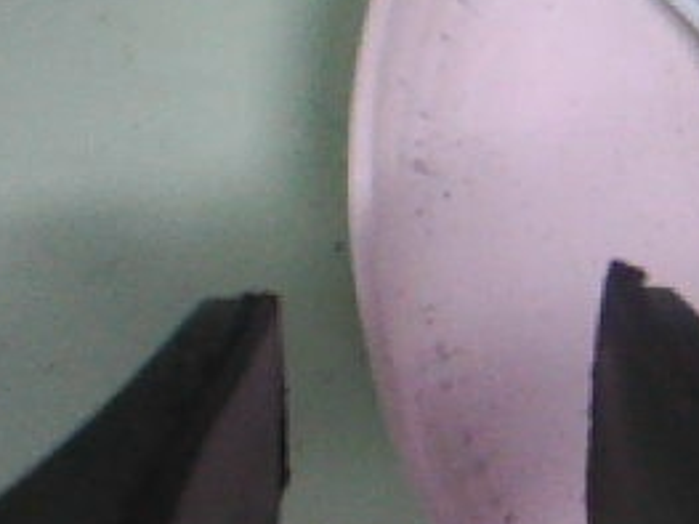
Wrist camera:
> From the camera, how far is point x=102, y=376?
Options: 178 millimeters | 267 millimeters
178 millimeters
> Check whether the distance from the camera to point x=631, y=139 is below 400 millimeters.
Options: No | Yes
Yes
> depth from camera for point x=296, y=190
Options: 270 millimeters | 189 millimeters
189 millimeters
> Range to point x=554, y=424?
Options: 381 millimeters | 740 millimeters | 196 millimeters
196 millimeters
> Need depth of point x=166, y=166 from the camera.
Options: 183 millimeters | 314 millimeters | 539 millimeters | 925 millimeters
183 millimeters
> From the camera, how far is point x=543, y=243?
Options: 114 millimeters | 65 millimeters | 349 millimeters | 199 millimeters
199 millimeters
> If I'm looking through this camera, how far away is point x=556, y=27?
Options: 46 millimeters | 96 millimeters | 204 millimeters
204 millimeters
